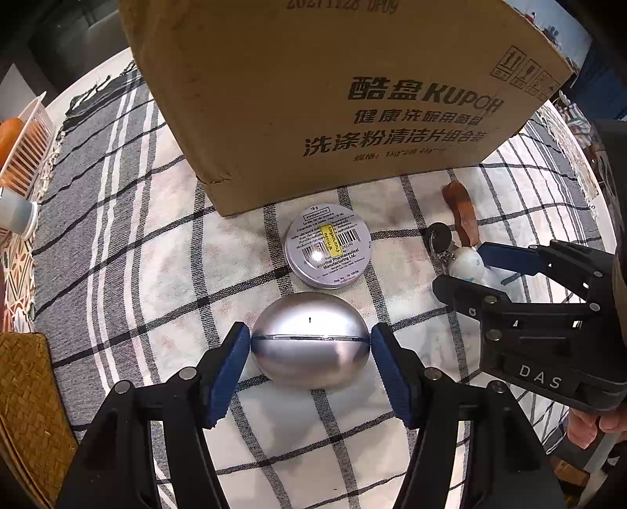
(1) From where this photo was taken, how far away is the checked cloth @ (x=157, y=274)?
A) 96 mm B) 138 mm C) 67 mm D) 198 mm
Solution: B) 138 mm
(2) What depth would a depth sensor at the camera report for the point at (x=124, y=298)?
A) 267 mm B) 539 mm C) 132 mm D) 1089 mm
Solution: C) 132 mm
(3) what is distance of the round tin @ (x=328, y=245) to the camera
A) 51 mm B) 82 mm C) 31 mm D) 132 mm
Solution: D) 132 mm
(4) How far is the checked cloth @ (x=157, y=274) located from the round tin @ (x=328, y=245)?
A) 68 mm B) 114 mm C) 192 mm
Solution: B) 114 mm
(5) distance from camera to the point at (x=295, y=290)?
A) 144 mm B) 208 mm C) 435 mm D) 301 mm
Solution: A) 144 mm
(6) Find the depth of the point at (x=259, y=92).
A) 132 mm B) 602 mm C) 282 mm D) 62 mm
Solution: D) 62 mm
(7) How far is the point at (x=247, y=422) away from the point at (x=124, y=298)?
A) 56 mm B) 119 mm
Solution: B) 119 mm
